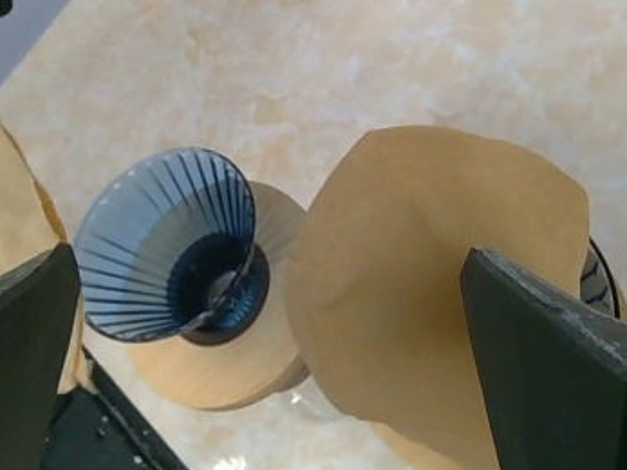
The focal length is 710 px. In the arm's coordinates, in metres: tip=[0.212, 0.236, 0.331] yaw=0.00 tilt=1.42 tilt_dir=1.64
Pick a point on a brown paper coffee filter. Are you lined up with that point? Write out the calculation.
Brown paper coffee filter: pixel (418, 197)
Spot straight below the gripper: (408, 379)
Offset right in the picture ≈ 0.010 m
Offset up in the picture ≈ 0.064 m
Picture right, in the arm's axes = (cos(yaw), sin(yaw)) = (cos(0.00), sin(0.00)) = (1.000, 0.000)
Picture up, in the arm's axes = (-sin(yaw), cos(yaw)) = (0.000, 1.000)
Move = offset right × picture right + offset up × picture up = 0.010 × (1.000, 0.000) + 0.064 × (0.000, 1.000) = (0.010, 0.064) m
New position = tip + move = (0.212, 0.236) + (0.010, 0.064) = (0.222, 0.300) m
Distance to move = √(0.010² + 0.064²) = 0.065 m
Lined up (within 0.02 m)? 0.065 ≥ 0.02, so no
